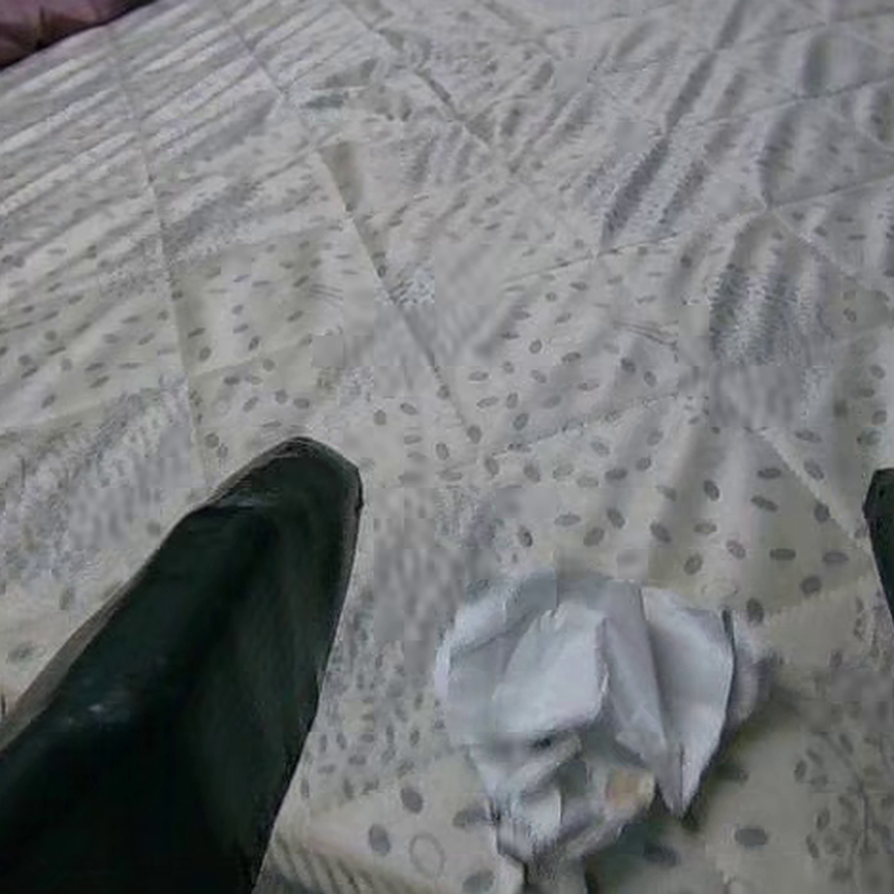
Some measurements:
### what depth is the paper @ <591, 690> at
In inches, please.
I'd estimate 7.2 inches.

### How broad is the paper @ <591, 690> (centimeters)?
Maybe 7.4 centimeters.

